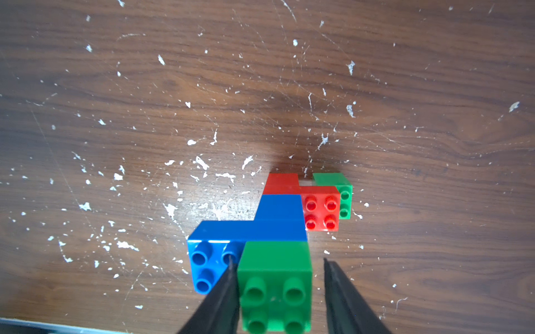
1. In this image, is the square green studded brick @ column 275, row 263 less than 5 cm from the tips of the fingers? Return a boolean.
True
